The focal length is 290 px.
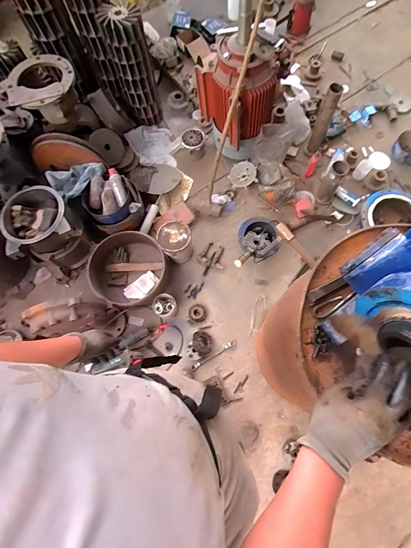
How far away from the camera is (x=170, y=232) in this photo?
158.6 cm

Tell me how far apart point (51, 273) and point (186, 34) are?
180.0 centimetres

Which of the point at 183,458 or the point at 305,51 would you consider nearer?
the point at 183,458

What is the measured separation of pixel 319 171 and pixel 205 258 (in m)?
0.94

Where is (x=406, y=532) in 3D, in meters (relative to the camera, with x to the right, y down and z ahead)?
(0.947, 1.217, 1.301)

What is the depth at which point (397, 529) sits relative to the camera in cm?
130.7

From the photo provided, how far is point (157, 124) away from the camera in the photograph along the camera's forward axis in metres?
2.05

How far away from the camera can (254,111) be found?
1.52m

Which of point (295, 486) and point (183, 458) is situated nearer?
point (183, 458)

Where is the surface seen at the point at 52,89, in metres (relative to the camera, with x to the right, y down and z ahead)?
(-0.764, -0.926, 1.511)

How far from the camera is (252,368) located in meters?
1.55

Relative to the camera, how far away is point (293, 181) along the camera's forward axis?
1.79 metres

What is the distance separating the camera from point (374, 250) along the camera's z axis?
0.57m

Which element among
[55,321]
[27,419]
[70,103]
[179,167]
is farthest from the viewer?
[179,167]

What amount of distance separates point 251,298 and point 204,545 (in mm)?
1412

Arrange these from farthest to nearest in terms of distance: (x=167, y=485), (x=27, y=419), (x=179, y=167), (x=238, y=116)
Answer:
1. (x=179, y=167)
2. (x=238, y=116)
3. (x=167, y=485)
4. (x=27, y=419)

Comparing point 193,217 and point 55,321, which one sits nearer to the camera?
point 55,321

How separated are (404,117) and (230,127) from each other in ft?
4.34

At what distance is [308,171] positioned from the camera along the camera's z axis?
177.3cm

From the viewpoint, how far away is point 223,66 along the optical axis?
1.35 metres

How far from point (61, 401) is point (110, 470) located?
0.08 meters

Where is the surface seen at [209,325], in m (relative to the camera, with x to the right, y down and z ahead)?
(0.027, 0.290, 1.629)

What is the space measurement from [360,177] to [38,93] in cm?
188.3
